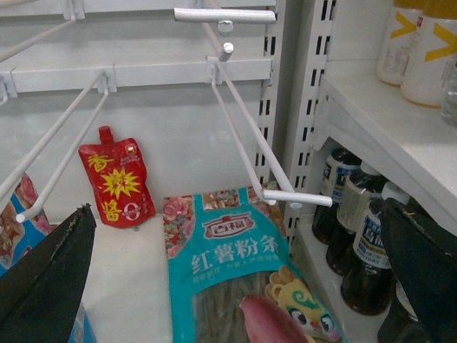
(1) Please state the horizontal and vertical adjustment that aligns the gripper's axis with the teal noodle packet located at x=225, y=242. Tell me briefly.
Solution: Move the gripper 2cm right and 30cm down.
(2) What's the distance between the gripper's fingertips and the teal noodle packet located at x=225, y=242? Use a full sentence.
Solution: Right now, the teal noodle packet located at x=225, y=242 is 41cm from the gripper tips.
